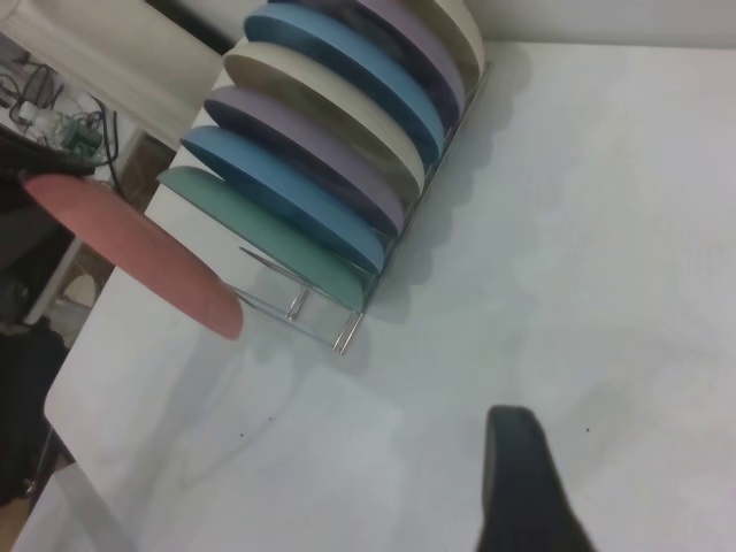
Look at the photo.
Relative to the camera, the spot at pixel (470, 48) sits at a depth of 553 millimetres.
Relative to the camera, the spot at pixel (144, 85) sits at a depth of 1367 millimetres.
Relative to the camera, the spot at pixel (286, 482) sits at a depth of 613 millimetres.
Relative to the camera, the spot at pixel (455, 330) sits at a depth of 554 millimetres.
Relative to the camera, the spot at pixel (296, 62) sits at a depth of 494 millimetres.
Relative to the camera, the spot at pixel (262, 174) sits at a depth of 490 millimetres.
